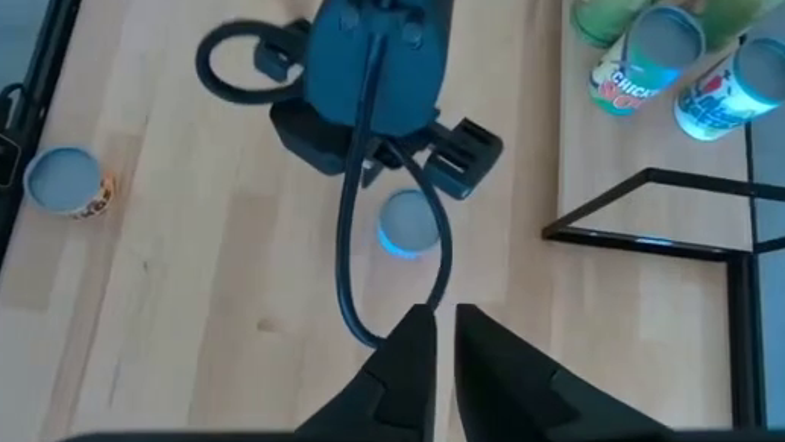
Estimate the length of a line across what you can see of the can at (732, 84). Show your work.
Physical span ≈ 6.1 cm
Edge pixels: (717, 64), (756, 116)
Apparent span = √((756 - 717)² + (116 - 64)²) = 65 px
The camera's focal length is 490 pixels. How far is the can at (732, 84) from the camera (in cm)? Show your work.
Depth = focal length · physical span / apparent span = 490 · 6.1 / 65 = 46.0 cm
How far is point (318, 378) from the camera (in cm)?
45.6
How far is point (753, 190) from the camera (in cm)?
34.4
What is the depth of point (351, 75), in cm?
22.3
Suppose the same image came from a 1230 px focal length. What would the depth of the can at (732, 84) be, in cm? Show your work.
Depth = focal length · physical span / apparent span = 1230 · 6.1 / 65 = 115.4 cm
